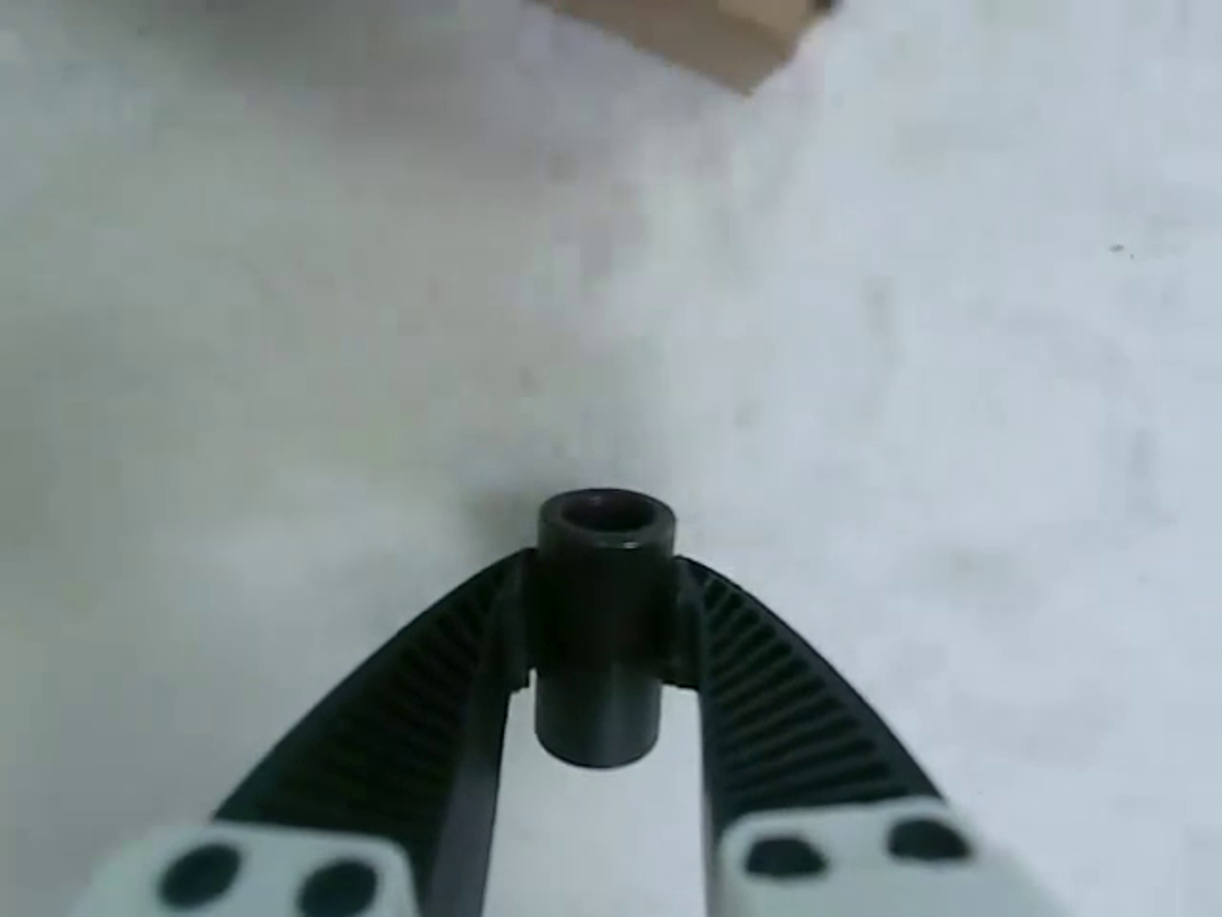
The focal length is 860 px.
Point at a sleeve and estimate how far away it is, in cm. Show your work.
Pixel: (602, 633)
Endpoints: (591, 766), (611, 489)
Apparent size = √((611 - 591)² + (766 - 489)²) = 278 px
Physical size ≈ 4.0 cm
Depth = focal length × physical size / apparent size = 860 × 4.0 / 278 = 12.4 cm
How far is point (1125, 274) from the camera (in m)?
0.122
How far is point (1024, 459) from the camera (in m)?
0.130
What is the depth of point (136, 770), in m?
0.151
